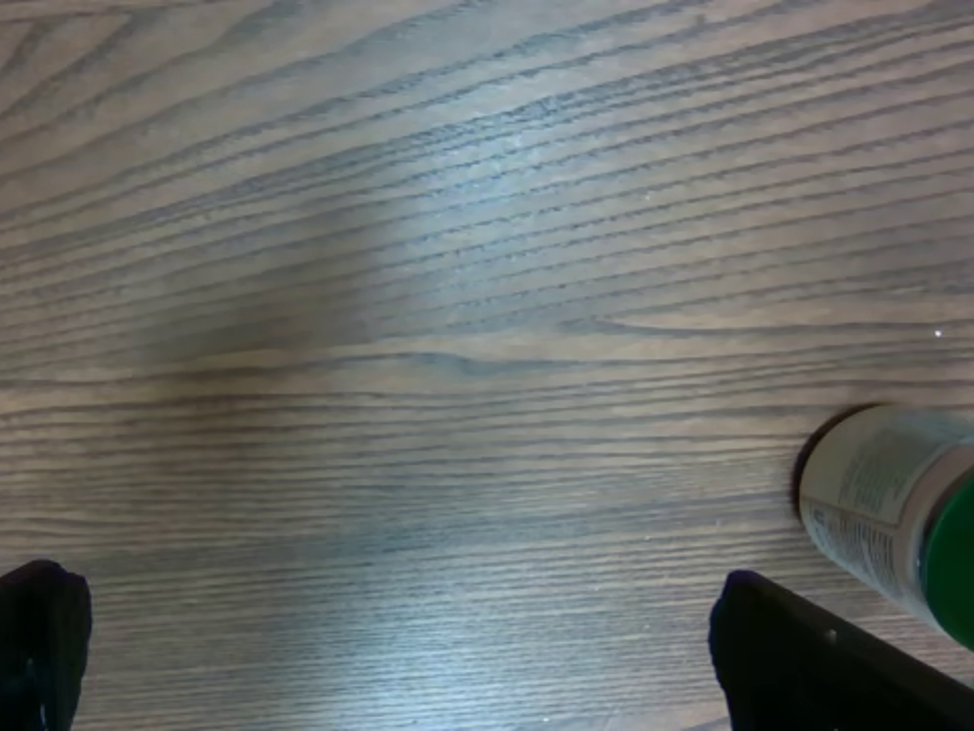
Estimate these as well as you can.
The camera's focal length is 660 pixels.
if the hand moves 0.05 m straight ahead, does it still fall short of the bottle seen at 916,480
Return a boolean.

true

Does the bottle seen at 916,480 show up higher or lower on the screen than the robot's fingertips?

higher

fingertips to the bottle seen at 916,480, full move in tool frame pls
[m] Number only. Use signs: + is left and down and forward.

[-0.161, 0.048, 0.095]

